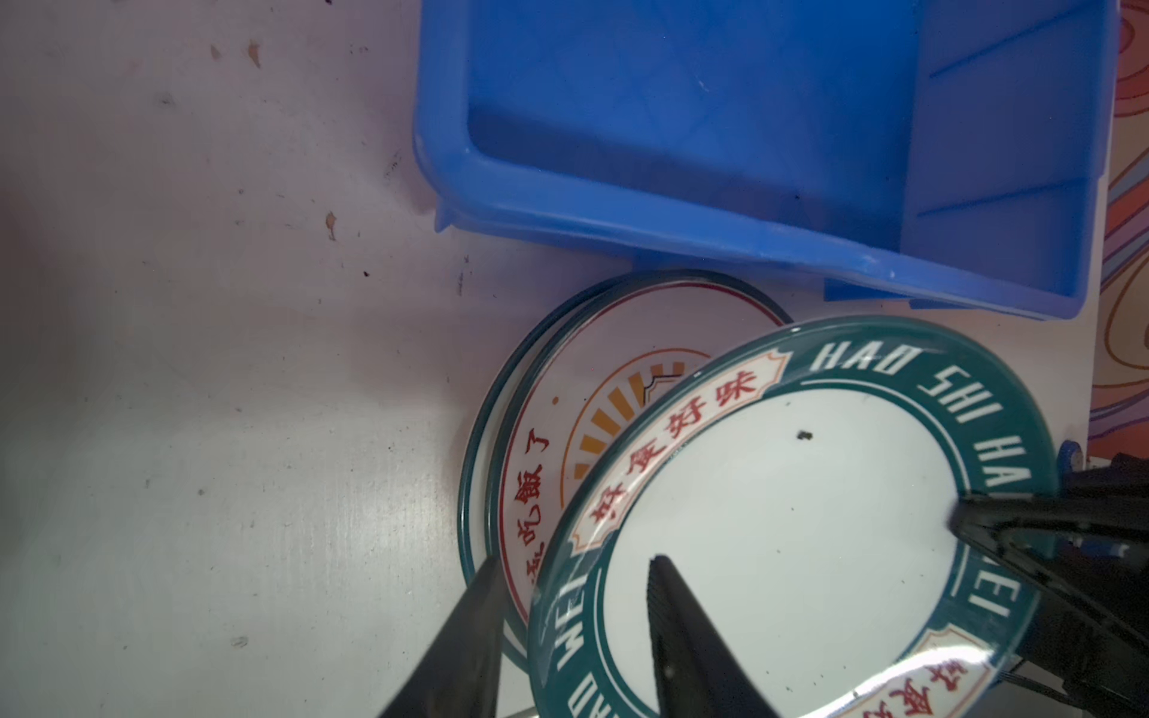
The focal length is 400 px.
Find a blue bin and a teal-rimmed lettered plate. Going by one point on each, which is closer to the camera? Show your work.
Blue bin: pixel (875, 143), depth ~ 29.0 cm
Teal-rimmed lettered plate: pixel (664, 320), depth ~ 19.7 cm
Depths: 19.7 < 29.0
Closer to the camera: teal-rimmed lettered plate
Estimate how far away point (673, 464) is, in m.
0.130
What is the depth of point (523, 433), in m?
0.170
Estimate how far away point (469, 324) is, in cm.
19.3
